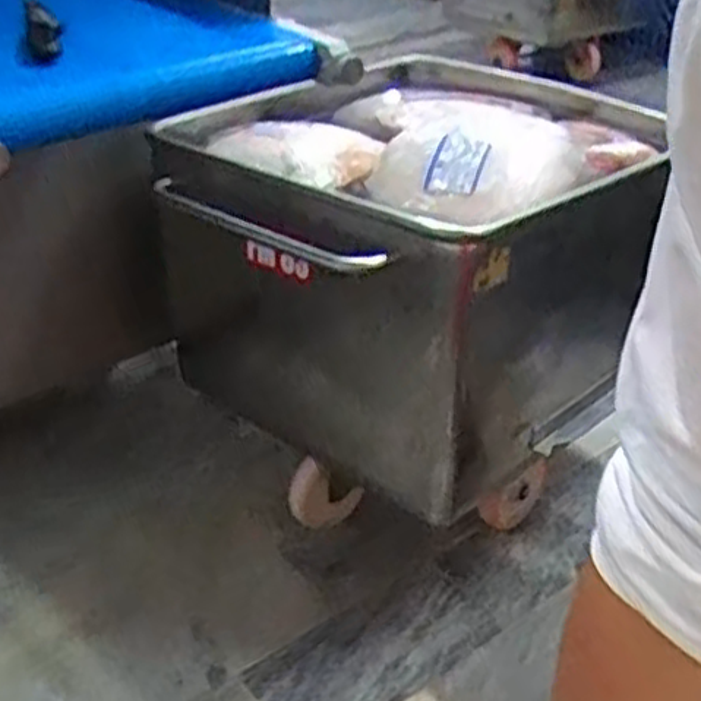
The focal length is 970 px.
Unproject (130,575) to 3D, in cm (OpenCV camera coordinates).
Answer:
(-37.2, 38.2, 163.8)

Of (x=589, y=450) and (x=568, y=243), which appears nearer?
(x=568, y=243)

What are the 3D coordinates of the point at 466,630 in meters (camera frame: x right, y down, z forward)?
(0.183, 0.442, 1.526)

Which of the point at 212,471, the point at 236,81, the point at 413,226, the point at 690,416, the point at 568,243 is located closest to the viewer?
the point at 690,416

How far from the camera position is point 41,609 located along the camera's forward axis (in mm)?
1563

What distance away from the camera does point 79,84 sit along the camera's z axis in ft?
3.440

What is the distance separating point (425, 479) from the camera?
1390mm

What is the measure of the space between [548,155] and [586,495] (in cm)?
68.9

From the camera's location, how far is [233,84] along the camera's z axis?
108.9 cm

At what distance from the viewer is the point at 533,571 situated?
1609 millimetres

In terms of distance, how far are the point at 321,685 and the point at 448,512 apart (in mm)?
333

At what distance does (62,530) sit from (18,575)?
0.111 m

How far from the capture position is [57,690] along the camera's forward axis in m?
1.463

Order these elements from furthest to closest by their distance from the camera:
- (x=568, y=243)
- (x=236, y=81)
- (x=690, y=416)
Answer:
(x=568, y=243)
(x=236, y=81)
(x=690, y=416)

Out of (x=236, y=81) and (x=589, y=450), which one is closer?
(x=236, y=81)

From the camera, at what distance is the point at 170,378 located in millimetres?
2055

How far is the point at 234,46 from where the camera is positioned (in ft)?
3.447

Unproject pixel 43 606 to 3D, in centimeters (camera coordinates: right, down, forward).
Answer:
(-49.9, 41.6, 157.0)

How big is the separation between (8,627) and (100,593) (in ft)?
0.489

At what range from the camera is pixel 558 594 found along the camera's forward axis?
155.2 centimetres

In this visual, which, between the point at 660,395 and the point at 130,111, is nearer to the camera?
the point at 660,395

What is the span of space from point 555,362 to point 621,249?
0.198 meters

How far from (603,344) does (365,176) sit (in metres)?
0.465
